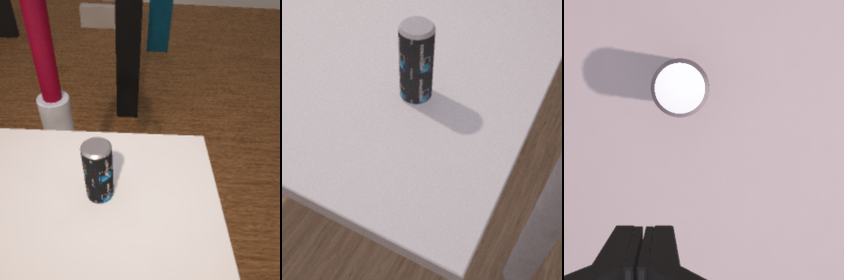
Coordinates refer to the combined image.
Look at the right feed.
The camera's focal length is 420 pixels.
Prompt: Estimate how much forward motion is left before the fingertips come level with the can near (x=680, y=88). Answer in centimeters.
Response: approx. 27.7 centimeters

